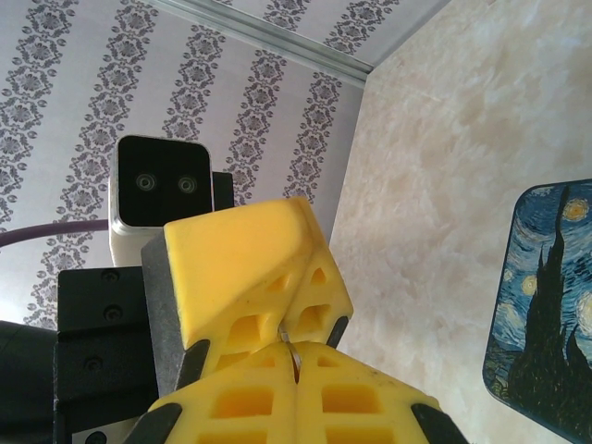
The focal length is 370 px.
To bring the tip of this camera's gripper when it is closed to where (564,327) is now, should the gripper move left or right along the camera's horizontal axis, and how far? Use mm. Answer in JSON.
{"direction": "right", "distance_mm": 135}

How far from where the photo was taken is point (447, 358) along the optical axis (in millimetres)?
352

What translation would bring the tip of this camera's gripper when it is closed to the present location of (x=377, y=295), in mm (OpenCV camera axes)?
(113, 61, 412)

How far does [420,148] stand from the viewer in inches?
19.53

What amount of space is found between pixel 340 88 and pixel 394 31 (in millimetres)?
174

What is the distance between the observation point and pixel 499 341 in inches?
8.50

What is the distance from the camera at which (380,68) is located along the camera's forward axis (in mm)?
707

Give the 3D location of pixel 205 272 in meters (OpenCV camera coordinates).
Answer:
(-0.021, 0.011, 0.086)

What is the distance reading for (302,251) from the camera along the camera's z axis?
0.083 m

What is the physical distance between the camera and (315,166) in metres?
0.796

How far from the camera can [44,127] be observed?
65.0 centimetres

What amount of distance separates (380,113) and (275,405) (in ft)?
2.135

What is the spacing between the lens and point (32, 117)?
64.5 centimetres

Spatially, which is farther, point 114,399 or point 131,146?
point 131,146

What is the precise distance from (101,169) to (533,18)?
68.7 cm

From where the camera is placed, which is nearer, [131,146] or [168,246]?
[168,246]

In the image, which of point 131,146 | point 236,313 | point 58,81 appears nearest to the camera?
point 236,313

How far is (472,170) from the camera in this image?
38.7 cm

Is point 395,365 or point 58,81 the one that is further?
point 58,81

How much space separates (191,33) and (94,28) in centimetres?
17.7

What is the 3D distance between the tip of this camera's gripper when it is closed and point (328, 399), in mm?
23

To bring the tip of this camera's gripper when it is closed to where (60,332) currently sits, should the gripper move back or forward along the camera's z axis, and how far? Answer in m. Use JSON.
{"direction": "forward", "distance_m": 0.025}

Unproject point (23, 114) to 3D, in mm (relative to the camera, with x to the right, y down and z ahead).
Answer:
(-486, -199, 641)

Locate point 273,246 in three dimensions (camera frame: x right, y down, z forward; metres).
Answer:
(-0.005, 0.005, 0.084)

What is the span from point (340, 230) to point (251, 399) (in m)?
0.629

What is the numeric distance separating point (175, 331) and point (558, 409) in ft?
0.625

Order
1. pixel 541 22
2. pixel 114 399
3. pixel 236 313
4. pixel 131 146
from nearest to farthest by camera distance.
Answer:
pixel 236 313
pixel 114 399
pixel 131 146
pixel 541 22
